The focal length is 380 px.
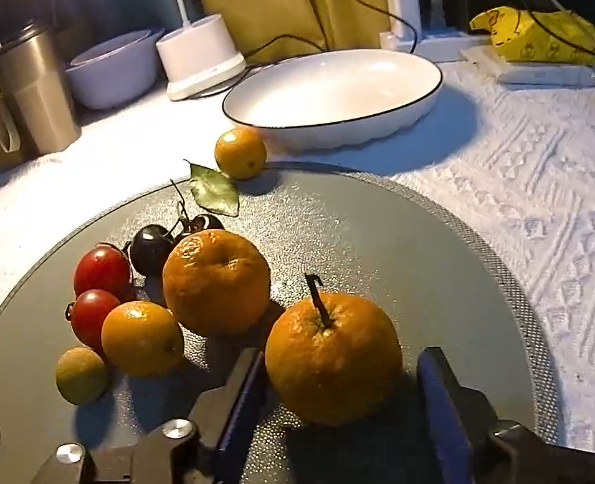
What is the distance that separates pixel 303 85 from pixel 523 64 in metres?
0.211

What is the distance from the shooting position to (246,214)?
22.0cm

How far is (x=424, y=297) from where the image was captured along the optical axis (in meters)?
0.152

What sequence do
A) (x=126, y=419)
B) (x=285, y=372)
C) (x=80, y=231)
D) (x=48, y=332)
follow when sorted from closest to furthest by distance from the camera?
(x=285, y=372) < (x=126, y=419) < (x=48, y=332) < (x=80, y=231)

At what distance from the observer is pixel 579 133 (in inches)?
8.78

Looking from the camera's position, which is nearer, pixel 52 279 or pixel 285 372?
pixel 285 372

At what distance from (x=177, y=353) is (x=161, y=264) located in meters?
0.061

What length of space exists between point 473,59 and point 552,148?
167 mm

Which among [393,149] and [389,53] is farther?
[389,53]

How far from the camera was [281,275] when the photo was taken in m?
0.180

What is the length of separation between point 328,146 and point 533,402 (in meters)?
0.192

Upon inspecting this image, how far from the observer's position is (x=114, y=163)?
0.329 metres

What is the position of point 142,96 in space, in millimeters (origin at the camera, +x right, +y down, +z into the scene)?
(-218, -200, 475)

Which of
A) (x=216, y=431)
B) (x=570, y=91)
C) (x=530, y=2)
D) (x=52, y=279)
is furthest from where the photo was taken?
(x=530, y=2)

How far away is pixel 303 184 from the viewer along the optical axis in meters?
0.231

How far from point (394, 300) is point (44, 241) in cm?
26.6

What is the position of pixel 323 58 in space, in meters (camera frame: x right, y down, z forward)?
(0.022, -0.183, 0.353)

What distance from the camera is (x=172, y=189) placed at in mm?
264

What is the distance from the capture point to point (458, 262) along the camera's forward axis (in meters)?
0.160

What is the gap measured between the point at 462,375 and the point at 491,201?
0.355ft

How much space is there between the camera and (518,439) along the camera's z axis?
6.4 centimetres

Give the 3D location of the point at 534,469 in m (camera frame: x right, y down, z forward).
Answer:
(0.045, 0.044, 0.054)

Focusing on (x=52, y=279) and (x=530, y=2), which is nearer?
(x=52, y=279)
